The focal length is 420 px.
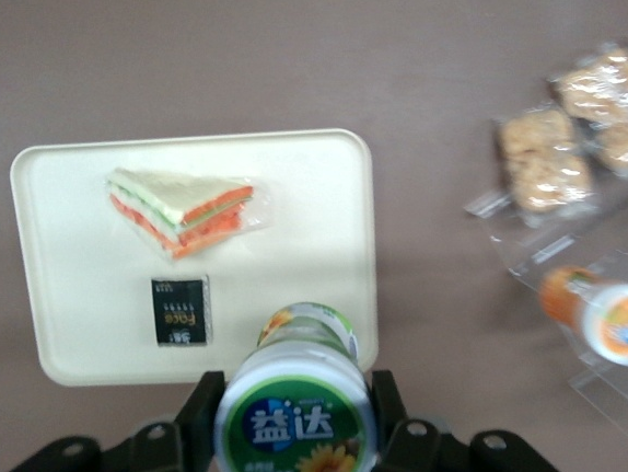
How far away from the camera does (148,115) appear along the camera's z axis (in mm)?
454

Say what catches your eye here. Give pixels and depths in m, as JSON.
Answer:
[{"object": "green gum", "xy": [294, 414], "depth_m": 0.133}, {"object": "tray", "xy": [71, 307], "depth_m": 0.485}]

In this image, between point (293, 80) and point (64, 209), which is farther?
point (64, 209)

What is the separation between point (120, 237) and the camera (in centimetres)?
47.1

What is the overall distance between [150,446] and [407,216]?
1.262 ft

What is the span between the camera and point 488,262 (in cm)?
45.1

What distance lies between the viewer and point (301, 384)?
0.434 feet

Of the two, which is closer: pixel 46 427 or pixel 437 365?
pixel 437 365

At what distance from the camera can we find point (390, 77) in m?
0.433

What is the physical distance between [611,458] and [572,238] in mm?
267

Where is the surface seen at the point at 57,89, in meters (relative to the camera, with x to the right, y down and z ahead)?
(-0.273, -0.156, 0.456)

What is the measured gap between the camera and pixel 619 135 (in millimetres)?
388

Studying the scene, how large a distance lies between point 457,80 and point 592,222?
0.685ft

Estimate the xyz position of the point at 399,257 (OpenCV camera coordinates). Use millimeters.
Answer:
(94, 24, 458)

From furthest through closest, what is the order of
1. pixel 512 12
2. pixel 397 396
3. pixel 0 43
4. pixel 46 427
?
pixel 46 427 > pixel 0 43 > pixel 512 12 > pixel 397 396

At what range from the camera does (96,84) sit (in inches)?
17.82

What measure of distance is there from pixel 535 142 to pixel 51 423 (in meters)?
0.623

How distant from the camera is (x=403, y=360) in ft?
1.549
